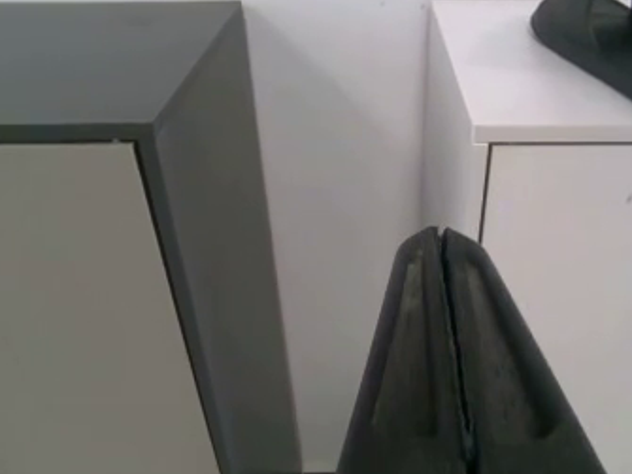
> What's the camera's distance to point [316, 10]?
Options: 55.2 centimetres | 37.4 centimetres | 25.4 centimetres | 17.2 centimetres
55.2 centimetres
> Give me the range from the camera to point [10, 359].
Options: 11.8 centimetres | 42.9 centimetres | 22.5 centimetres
42.9 centimetres
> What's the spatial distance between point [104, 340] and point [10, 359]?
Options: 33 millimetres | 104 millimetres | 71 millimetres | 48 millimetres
71 millimetres
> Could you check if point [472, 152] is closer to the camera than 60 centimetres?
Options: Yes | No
Yes
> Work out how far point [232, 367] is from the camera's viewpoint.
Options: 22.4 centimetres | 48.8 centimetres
48.8 centimetres
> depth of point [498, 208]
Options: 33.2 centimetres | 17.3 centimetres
33.2 centimetres
